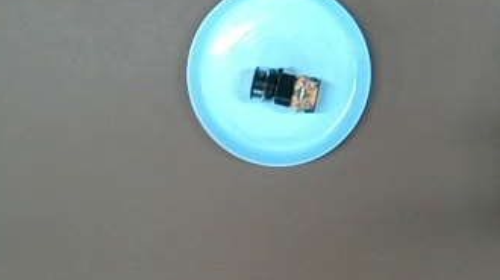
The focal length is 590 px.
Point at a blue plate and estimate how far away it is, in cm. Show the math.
Location: (244, 129)
Edges: (187, 74), (371, 74)
Size in pixels = 371 − 187 = 184 px
Physical size ≈ 18.8 cm
Depth = focal length × physical size ÷ size in pixels = 590 × 18.8 ÷ 184 = 60.3 cm
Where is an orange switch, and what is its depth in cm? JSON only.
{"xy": [287, 88], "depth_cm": 58.8}
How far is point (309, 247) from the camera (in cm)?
63.6
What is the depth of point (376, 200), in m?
0.624
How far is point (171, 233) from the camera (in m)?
0.645
